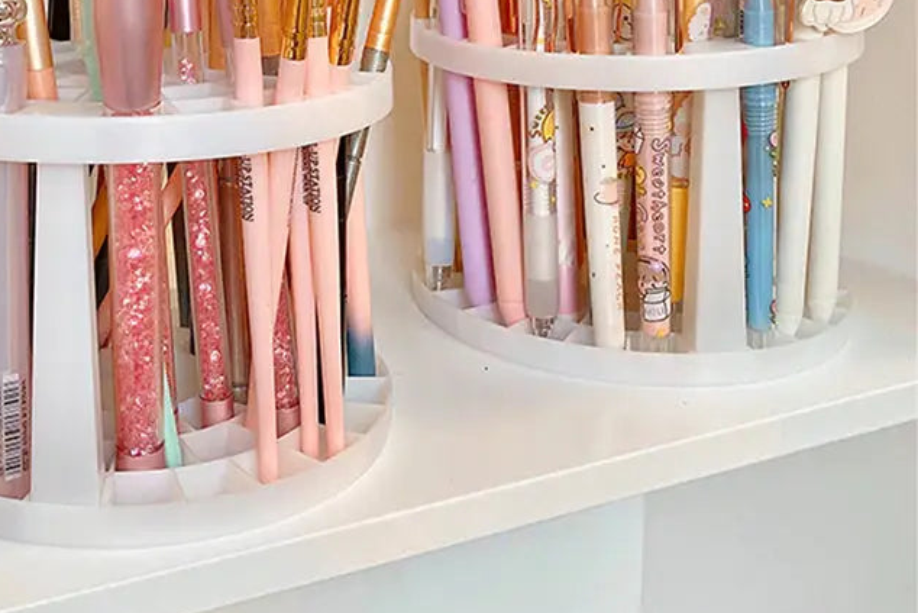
Operator: Find the depth of the purple pen located at (461, 106). Use centimeters. Round it. Write numbers in words.
Robot: seventy-three centimetres
